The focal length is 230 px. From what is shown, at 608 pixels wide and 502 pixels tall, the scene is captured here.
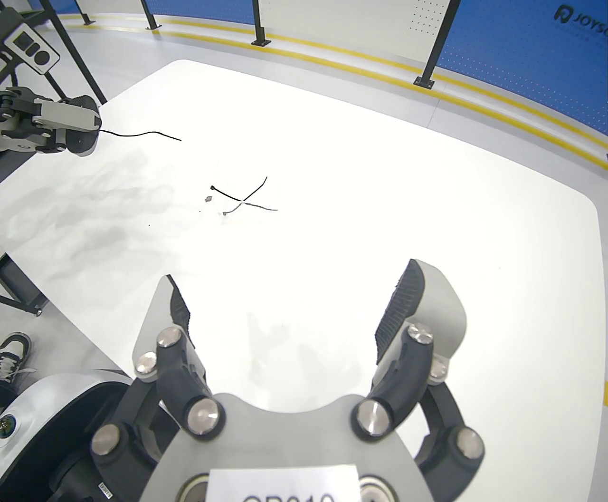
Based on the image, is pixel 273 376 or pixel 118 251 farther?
pixel 118 251

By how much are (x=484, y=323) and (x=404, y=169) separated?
26.2 cm

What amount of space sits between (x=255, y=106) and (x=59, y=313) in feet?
3.492

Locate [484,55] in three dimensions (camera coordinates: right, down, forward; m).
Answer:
(1.065, -1.099, 1.129)

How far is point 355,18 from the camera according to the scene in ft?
4.334

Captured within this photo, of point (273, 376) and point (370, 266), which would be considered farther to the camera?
point (370, 266)

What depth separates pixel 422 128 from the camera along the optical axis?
44.1cm

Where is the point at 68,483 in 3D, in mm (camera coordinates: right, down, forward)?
(-478, 487, 426)

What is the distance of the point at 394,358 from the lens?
7.4 cm

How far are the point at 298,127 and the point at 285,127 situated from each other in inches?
1.00

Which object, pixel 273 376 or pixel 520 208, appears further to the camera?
pixel 520 208

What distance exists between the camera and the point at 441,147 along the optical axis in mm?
414

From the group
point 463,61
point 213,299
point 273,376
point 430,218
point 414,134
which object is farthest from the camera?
point 463,61

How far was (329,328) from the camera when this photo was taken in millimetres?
264

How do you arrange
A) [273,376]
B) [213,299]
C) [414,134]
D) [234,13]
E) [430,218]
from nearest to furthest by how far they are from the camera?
[273,376] < [213,299] < [430,218] < [414,134] < [234,13]

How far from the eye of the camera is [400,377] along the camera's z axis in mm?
66

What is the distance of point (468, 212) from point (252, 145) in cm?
38.2

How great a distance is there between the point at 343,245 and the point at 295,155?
0.655 feet

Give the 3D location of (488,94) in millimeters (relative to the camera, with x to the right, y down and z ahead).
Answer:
(1199, -973, 1280)

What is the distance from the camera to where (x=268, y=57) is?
161.8 cm

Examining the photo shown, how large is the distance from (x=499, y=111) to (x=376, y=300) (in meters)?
1.725

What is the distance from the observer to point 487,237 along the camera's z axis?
12.49 inches

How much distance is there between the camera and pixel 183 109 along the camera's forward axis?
0.477m
